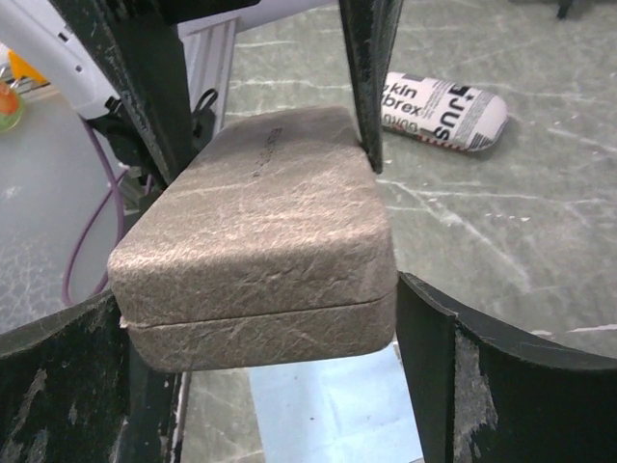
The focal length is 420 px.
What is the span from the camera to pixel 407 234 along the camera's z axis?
405 mm

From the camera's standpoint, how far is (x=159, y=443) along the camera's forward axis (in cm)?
38.2

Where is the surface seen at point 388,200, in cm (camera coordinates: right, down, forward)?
(8.1, -3.2, 42.9)

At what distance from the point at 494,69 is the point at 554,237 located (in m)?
0.210

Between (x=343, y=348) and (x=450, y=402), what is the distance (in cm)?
2.6

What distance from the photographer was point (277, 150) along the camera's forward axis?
0.486 feet

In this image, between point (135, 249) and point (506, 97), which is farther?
point (506, 97)

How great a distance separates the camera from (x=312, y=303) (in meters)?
0.091

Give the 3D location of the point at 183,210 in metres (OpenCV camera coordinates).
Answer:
(-0.033, -0.005, 0.110)

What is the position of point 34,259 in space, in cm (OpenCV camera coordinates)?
(-37.6, 3.9, 55.5)

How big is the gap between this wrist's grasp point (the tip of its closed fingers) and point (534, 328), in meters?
0.271

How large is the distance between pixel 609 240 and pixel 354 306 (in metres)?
0.347

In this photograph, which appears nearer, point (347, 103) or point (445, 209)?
point (445, 209)

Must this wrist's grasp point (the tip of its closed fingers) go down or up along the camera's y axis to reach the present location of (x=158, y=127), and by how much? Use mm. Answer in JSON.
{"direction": "up", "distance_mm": 54}

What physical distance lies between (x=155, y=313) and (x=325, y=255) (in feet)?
0.135

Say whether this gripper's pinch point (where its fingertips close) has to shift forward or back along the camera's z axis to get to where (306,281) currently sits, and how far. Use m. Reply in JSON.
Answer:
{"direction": "back", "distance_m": 0.060}

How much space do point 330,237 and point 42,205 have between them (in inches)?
25.87

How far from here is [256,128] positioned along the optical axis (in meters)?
0.188

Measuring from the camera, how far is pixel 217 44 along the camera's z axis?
655 mm

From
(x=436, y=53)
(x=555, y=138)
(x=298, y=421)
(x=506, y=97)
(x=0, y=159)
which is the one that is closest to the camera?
(x=298, y=421)

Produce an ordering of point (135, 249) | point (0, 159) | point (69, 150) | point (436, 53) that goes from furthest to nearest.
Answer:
point (0, 159) > point (69, 150) > point (436, 53) > point (135, 249)

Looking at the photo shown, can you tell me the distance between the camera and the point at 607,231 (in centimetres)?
35.1

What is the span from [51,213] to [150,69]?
0.550 meters

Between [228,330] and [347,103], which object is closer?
[228,330]

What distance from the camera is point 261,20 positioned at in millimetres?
668

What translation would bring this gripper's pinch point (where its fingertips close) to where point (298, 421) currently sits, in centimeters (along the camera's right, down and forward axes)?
(0.2, 14.3, 20.7)

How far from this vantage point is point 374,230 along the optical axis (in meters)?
0.086
